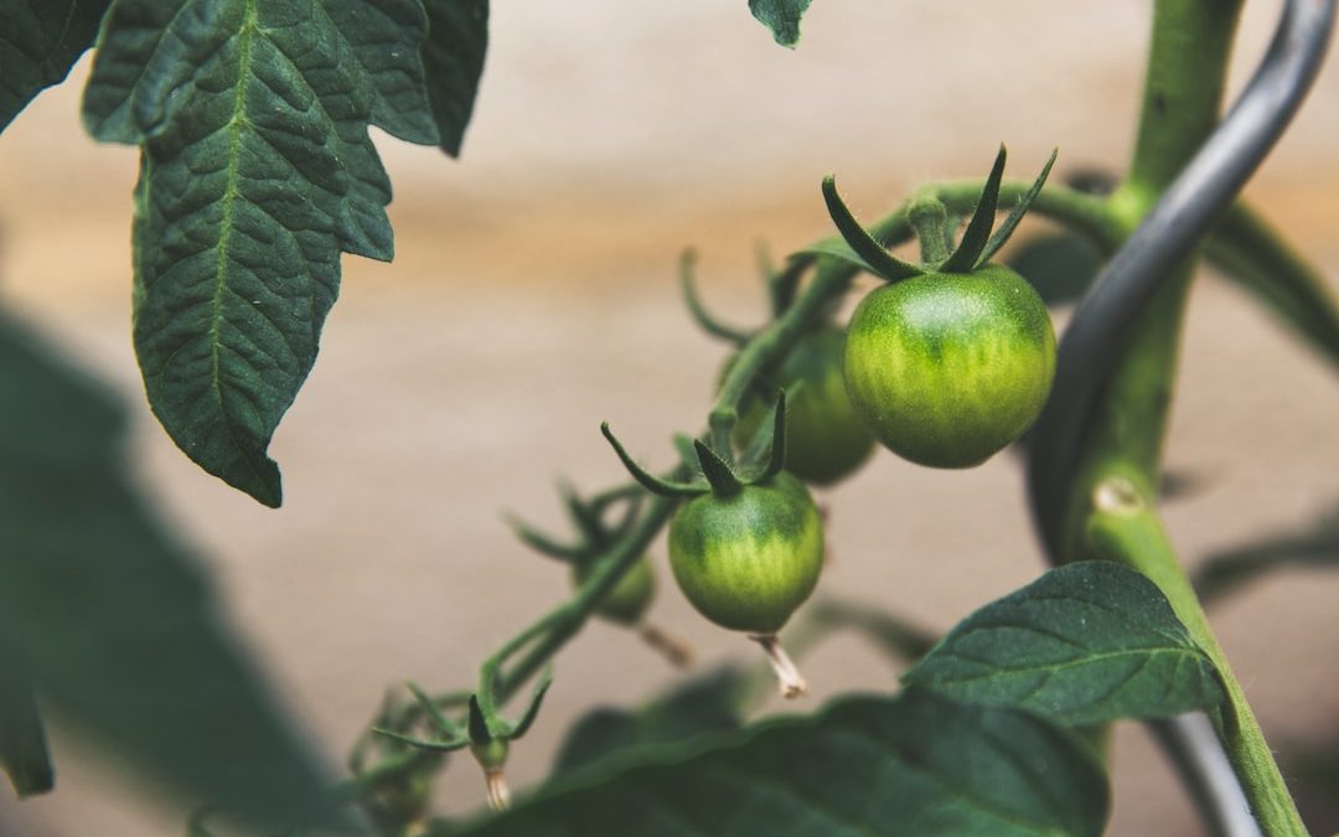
**How far apart, point to point, are the green tomato at 951,365 and the plant stem at 730,399?
a. 0.3 cm b. 0.7 cm c. 1.5 cm d. 3.2 cm**
d.

**How far apart, point to point, are the serrated leaf at 1076,650 and the blurred leaf at 841,781?
a. 1.8 cm b. 0.5 cm c. 3.4 cm d. 0.9 cm**
c.

**Please tell me the depth of the tomato calyx at 934,231 as seen from the camera.
a. 27.2 cm b. 14.4 cm**
a.

**Is the green tomato at 951,365's width bigger than 4 cm?
a. No b. Yes**
a.

**Which is farther from the spot the photo was taken from, the plant stem at 730,399 or the blurred leaf at 841,781?
a. the plant stem b. the blurred leaf**
a.

**Would you mind estimating how wide the serrated leaf at 1076,650 is? (Unit: centimeters)**
1.8 cm.

